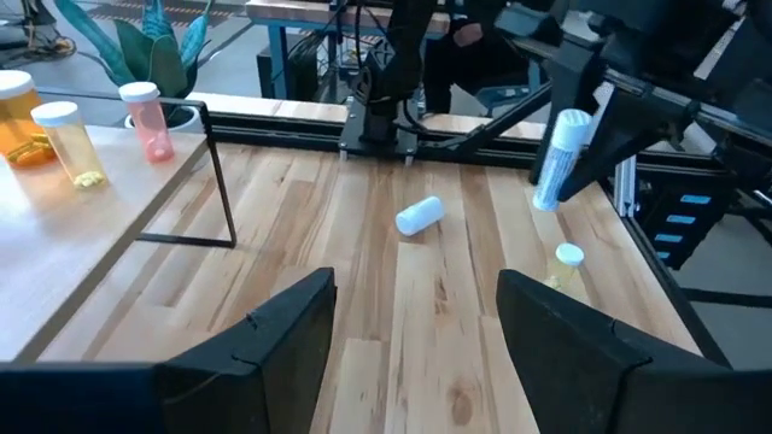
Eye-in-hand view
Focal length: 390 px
**Question:** If the photo were rotated 90 degrees clockwise, which would be further right: the pink bottle @ <138, 92> or the small yellowish vial @ <569, 254>? Format: JSON
**Answer:** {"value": "the pink bottle"}

**Question:** From which side should air be blown at the small yellowish vial @ <569, 254> to move it away from the photo's middle, right or left? Format: JSON
**Answer:** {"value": "left"}

